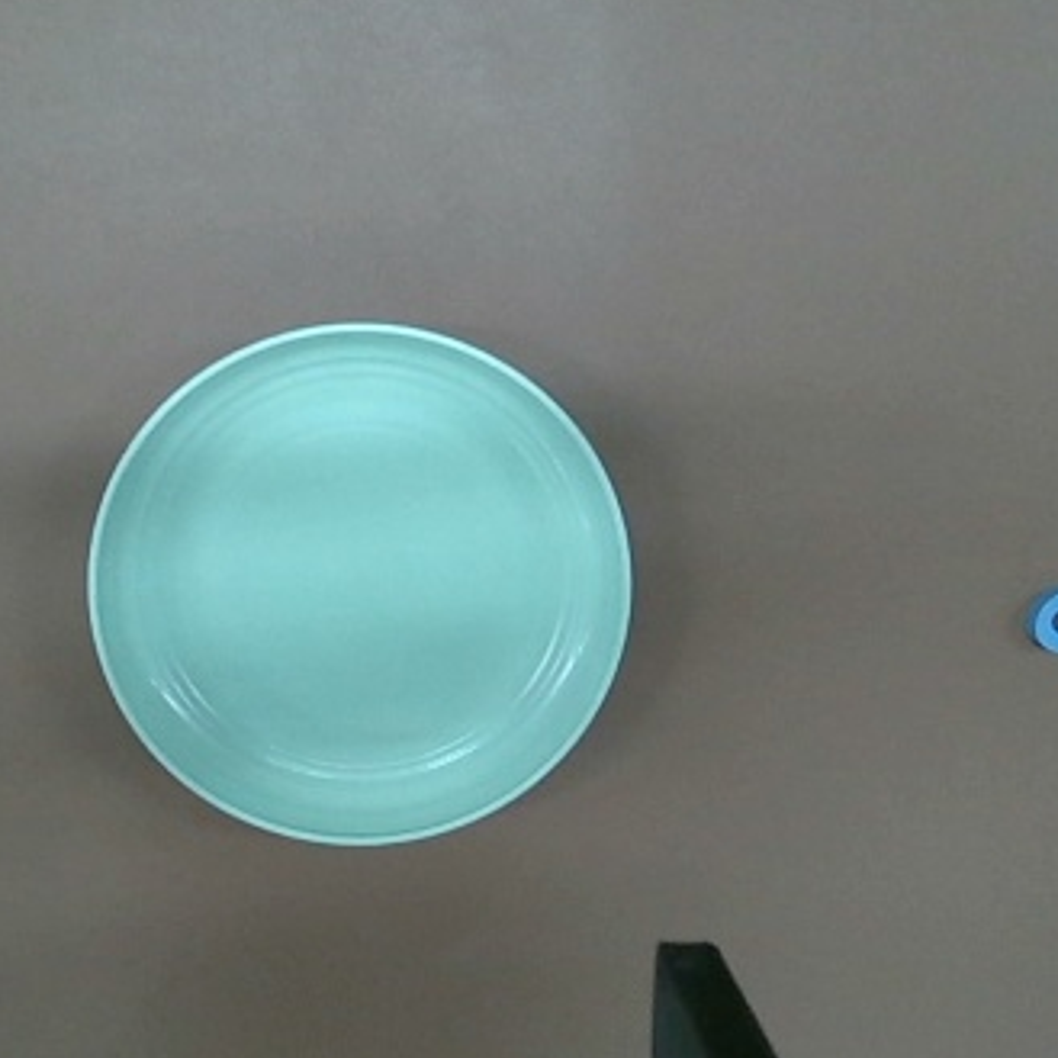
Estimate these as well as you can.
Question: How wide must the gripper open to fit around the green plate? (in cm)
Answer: 19.7

